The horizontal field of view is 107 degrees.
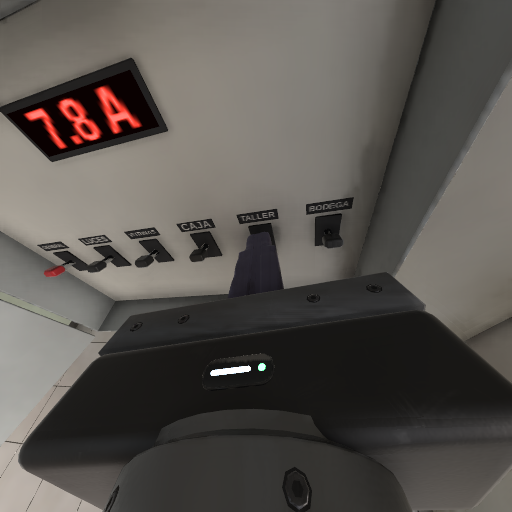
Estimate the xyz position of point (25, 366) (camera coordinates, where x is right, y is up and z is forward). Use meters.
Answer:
(-0.300, -0.144, 0.243)

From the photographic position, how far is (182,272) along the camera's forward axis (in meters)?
0.263

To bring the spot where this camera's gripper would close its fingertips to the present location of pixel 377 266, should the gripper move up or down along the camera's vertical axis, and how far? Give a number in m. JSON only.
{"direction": "down", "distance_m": 0.022}

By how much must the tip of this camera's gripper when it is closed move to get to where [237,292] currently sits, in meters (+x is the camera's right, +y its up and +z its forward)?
(-0.014, -0.031, -0.086)

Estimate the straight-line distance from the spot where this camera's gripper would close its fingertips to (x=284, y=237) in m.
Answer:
0.032

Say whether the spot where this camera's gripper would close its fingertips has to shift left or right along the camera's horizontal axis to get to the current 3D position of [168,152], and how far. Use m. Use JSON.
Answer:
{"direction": "left", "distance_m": 0.071}

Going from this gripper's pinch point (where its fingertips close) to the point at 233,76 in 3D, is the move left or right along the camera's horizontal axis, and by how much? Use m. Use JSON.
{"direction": "left", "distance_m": 0.017}

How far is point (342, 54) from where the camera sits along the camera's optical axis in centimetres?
9.8

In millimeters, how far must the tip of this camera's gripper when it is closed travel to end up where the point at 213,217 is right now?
54

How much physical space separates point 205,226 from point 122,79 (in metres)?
0.115

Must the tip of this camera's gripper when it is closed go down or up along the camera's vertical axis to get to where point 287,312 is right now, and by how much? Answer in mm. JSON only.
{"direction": "down", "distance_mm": 31}

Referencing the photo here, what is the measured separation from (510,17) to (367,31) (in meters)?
0.054

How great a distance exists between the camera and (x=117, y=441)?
1.62 inches

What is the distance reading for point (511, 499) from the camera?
46.7 centimetres

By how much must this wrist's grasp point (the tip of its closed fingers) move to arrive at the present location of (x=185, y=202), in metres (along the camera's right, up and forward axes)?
(-0.070, 0.038, -0.011)

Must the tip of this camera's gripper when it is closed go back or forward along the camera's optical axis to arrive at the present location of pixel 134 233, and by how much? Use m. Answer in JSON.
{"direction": "forward", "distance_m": 0.024}

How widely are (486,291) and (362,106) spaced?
1.540 ft

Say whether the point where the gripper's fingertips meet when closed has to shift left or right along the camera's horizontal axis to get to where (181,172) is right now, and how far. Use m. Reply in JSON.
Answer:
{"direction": "left", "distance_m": 0.065}

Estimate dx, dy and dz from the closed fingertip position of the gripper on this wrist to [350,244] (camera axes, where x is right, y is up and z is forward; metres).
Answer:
(0.099, 0.001, 0.018)

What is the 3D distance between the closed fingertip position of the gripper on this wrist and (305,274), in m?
0.097
